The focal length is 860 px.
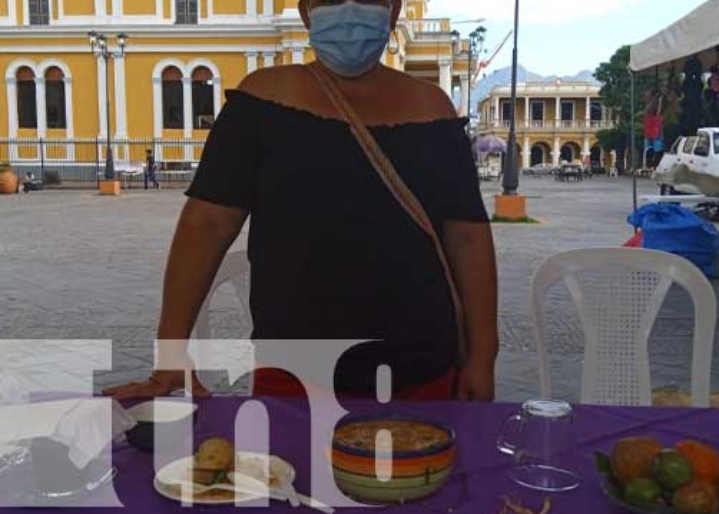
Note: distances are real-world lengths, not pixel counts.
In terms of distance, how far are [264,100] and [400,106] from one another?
33 cm

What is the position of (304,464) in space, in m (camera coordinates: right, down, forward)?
(-0.10, 0.40, 1.63)

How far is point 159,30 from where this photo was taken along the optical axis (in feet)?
117

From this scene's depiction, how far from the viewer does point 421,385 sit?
210 centimetres

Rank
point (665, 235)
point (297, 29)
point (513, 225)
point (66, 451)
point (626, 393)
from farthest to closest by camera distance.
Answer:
point (297, 29) → point (513, 225) → point (665, 235) → point (626, 393) → point (66, 451)

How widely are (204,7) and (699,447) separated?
37.3 meters

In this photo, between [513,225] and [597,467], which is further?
[513,225]

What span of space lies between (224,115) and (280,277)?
0.41 metres

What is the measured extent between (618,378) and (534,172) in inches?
2260

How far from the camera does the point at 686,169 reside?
12716 mm

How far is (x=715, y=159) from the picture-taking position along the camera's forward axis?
15.5 m

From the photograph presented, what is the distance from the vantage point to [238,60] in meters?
35.9

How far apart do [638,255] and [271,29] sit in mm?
33681

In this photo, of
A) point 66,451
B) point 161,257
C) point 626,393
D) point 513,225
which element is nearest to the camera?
point 66,451

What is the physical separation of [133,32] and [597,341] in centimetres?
3587

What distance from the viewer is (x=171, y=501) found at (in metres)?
1.47

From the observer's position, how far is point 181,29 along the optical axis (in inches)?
1398

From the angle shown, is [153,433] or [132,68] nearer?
[153,433]

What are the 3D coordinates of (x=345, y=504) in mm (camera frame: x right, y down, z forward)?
(-23, 419, 1440)

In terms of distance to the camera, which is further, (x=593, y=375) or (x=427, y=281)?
(x=593, y=375)

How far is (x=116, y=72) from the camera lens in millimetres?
35986

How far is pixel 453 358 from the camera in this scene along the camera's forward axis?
214 cm

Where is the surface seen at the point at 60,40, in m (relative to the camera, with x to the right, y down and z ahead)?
(-12.46, -9.02, 36.21)
